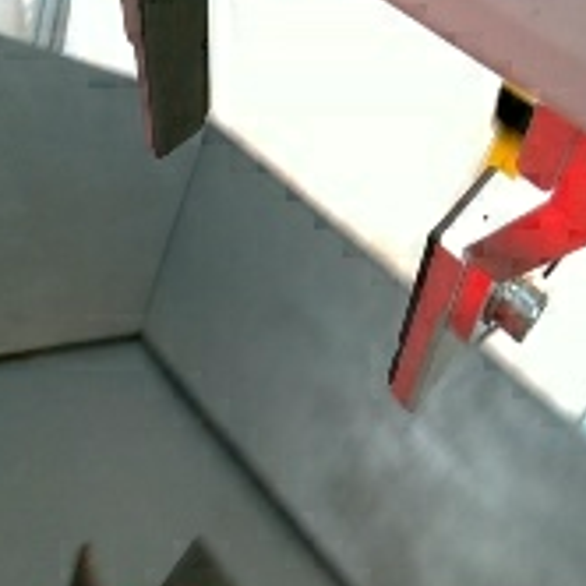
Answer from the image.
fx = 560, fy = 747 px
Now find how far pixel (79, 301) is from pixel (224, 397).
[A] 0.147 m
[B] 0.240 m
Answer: A
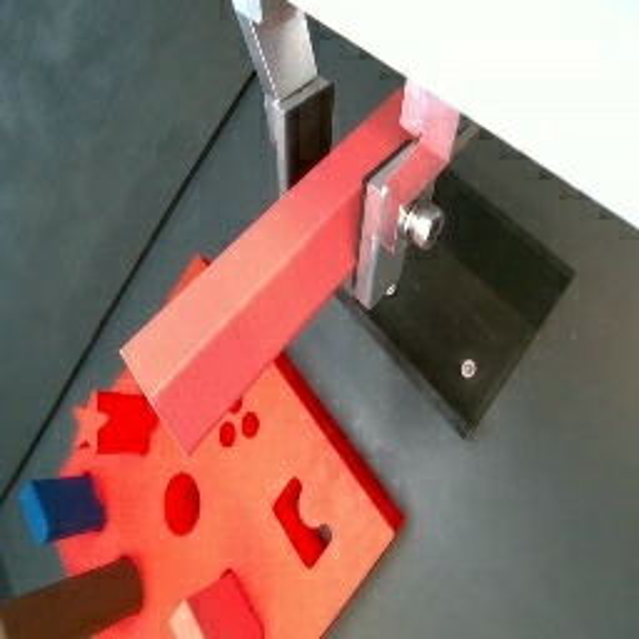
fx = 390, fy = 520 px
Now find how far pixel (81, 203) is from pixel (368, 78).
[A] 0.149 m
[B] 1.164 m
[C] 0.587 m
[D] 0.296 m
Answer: D
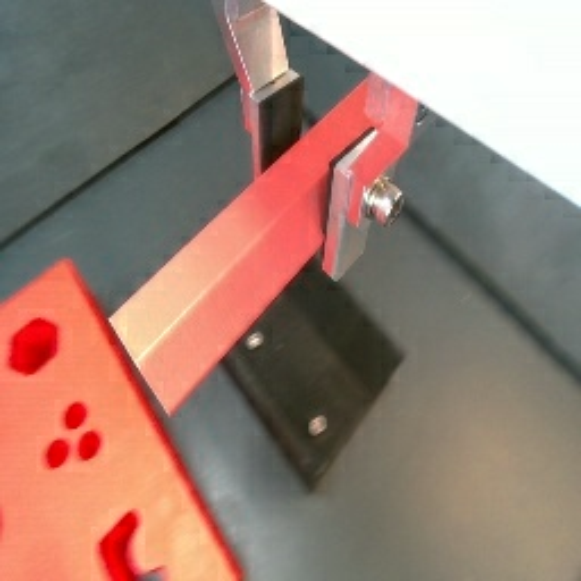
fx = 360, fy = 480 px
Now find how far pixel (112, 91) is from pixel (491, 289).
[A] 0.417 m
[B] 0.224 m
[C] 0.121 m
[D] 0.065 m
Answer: A
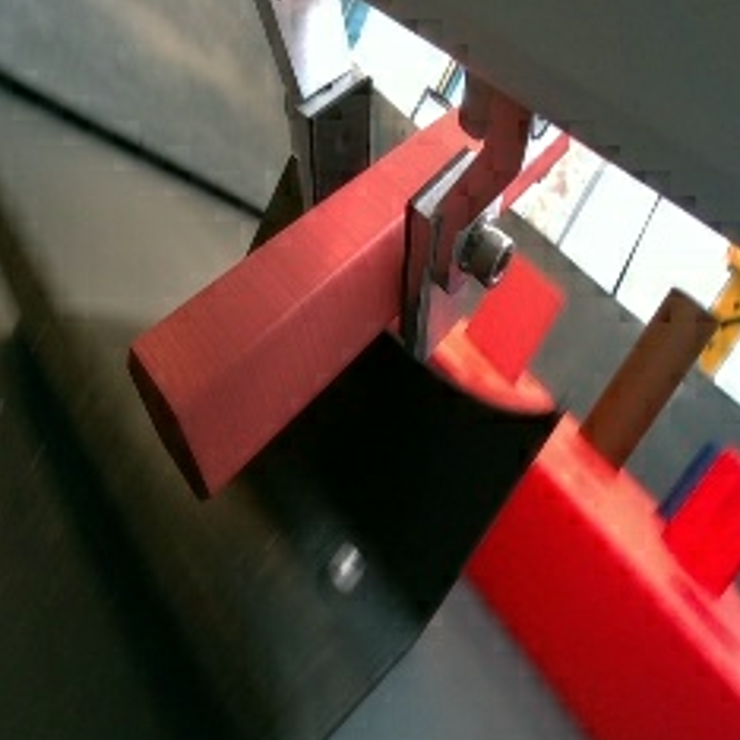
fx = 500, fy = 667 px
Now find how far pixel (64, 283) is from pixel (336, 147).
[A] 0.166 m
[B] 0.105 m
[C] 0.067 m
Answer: B
